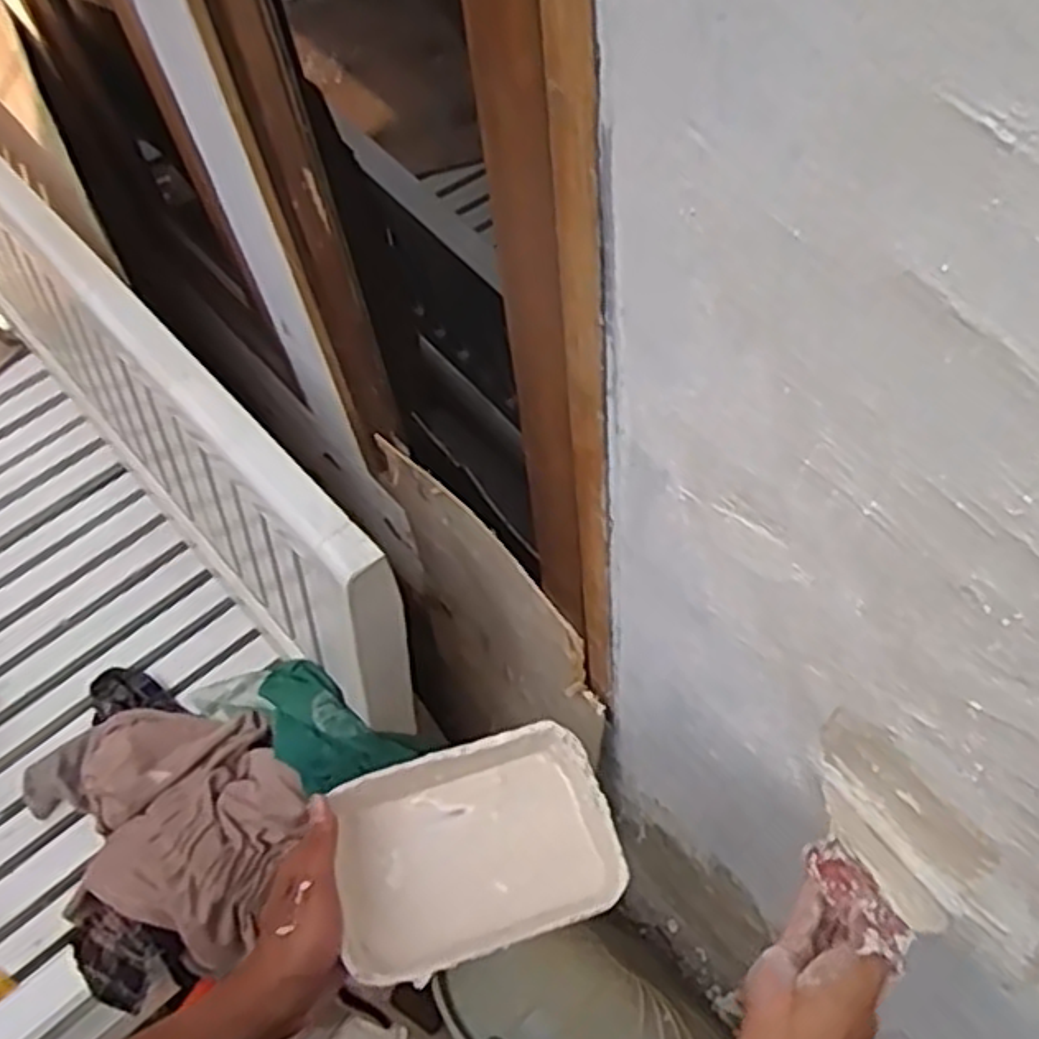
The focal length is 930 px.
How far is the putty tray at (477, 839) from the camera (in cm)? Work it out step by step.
Endpoints: (340, 897), (609, 806)
Physical size ≈ 17.9 cm
Size in the image = √((609 - 340)² + (897 - 806)²) = 284 px
Distance = focal length × physical size / size in the image = 930 × 17.9 / 284 = 58.6 cm
